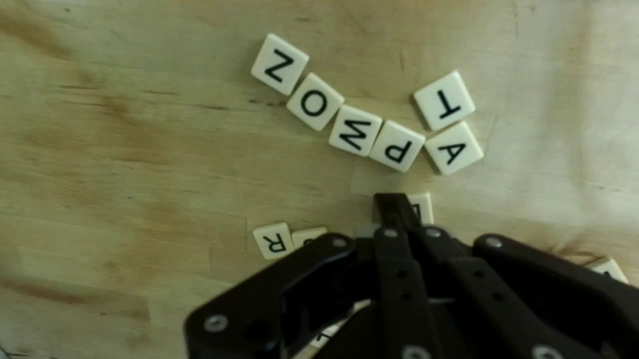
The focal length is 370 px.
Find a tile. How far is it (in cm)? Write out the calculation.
Location: (282, 60)
Opposite edges: (259, 53), (300, 76)
Size in pixels = sqrt((300 - 259)^2 + (76 - 53)^2) = 47 px
True size: about 1.9 cm
Distance = focal length * true size / size in pixels = 370 * 1.9 / 47 = 15.0 cm
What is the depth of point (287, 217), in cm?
18.7
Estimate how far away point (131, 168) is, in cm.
18.8
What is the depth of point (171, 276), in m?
0.217
